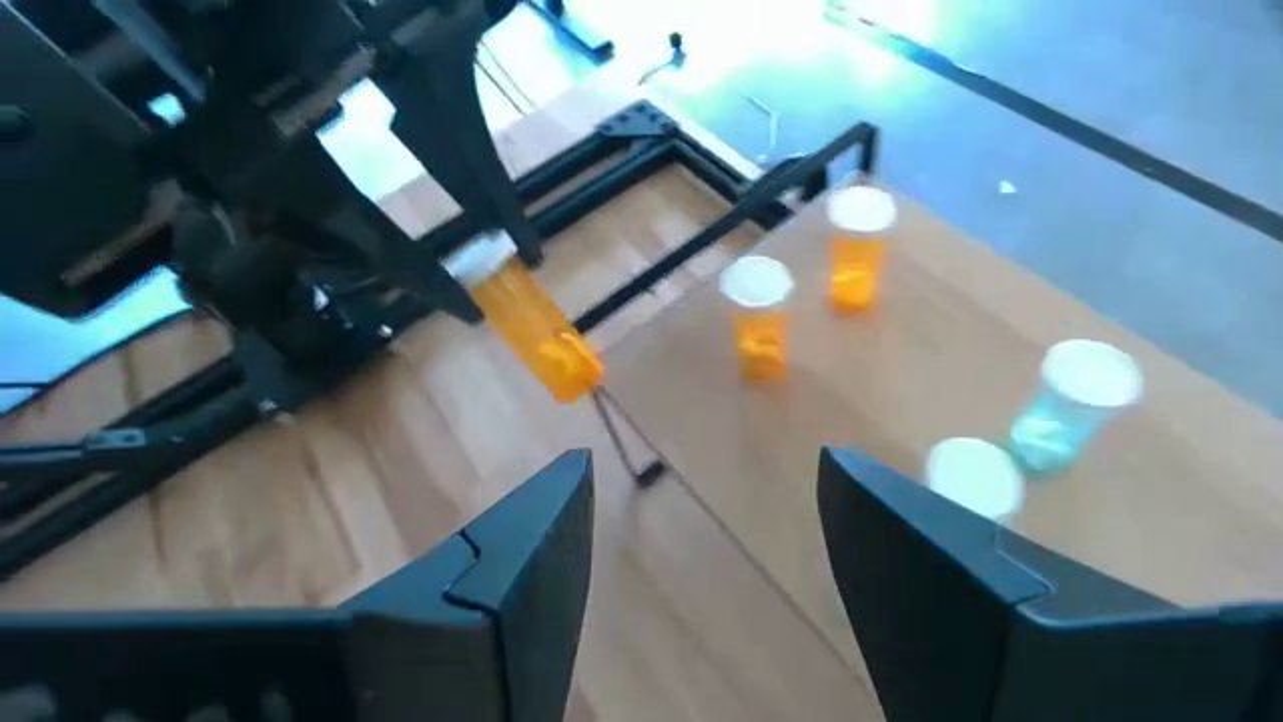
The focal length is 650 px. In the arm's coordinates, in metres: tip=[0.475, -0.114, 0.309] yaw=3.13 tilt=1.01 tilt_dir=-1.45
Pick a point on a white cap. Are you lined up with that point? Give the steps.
White cap: pixel (754, 281)
Where the gripper would land, going straight down: below the picture
Error right in the picture ≈ 0.009 m
Error up in the picture ≈ 0.131 m
Picture right, in the arm's axes = (cos(yaw), sin(yaw)) = (cos(3.13), sin(3.13)) = (-1.000, 0.012)
Picture up, in the arm's axes = (-sin(yaw), cos(yaw)) = (-0.012, -1.000)
Move = error right × picture right + error up × picture up = 0.009 × (-1.000, 0.012) + 0.131 × (-0.012, -1.000) = (-0.011, -0.131) m
New position = tip + move = (0.475, -0.114) + (-0.011, -0.131) = (0.464, -0.245) m
Length of the move = √((-0.011)² + (-0.131)²) = 0.131 m
Lined up (within 0.02 m)? 0.131 ≥ 0.02, so no
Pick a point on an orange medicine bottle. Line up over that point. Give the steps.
Orange medicine bottle: pixel (528, 319)
Where the gripper would land, going straight down: below the picture
Error right in the picture ≈ -0.069 m
Error up in the picture ≈ 0.096 m
Picture right, in the arm's axes = (cos(yaw), sin(yaw)) = (cos(3.13), sin(3.13)) = (-1.000, 0.012)
Picture up, in the arm's axes = (-sin(yaw), cos(yaw)) = (-0.012, -1.000)
Move = error right × picture right + error up × picture up = -0.069 × (-1.000, 0.012) + 0.096 × (-0.012, -1.000) = (0.068, -0.097) m
New position = tip + move = (0.475, -0.114) + (0.068, -0.097) = (0.543, -0.211) m
Length of the move = √(0.068² + (-0.097)²) = 0.118 m
Lined up to begin with (within 0.02 m)? 0.118 ≥ 0.02, so no
